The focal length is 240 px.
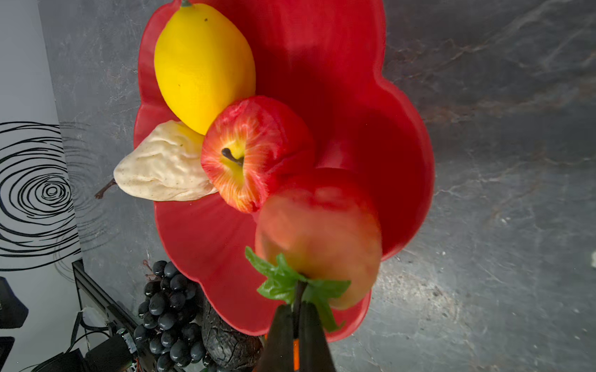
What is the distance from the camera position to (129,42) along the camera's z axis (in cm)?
29.5

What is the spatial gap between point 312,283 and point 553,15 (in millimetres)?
156

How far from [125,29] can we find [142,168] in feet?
0.76

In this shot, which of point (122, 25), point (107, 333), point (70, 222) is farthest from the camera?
point (70, 222)

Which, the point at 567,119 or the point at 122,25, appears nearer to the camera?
the point at 567,119

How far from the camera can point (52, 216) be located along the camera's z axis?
563 mm

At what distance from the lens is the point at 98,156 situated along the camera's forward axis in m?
0.41

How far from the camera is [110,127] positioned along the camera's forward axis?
14.42 inches

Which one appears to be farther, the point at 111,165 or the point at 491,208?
the point at 111,165

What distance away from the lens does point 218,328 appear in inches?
8.34

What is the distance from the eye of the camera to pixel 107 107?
0.36 m

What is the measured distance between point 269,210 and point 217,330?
16.4cm

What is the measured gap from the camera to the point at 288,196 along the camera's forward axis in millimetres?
104

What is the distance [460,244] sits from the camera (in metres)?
0.15

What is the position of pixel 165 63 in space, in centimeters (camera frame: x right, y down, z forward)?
(-8.6, -7.4, 15.0)

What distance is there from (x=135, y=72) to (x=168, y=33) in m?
0.21

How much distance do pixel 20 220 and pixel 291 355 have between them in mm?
767

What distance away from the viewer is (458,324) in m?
0.15

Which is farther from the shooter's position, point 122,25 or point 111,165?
point 111,165

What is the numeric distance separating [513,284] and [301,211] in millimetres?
131

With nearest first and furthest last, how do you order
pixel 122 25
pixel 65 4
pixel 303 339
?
pixel 303 339
pixel 122 25
pixel 65 4

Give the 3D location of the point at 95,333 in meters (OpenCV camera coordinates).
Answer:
(-0.440, 0.300, 0.512)

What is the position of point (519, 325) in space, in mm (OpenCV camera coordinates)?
(125, 74, 138)
